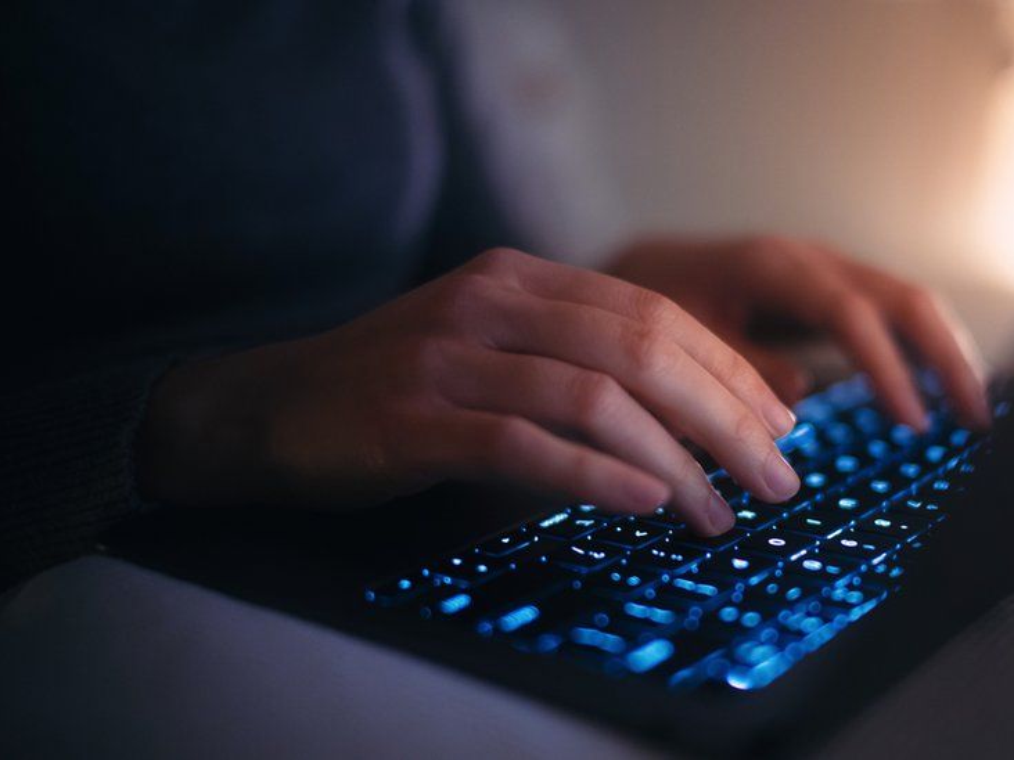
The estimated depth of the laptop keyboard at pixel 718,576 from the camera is 14.0 inches.
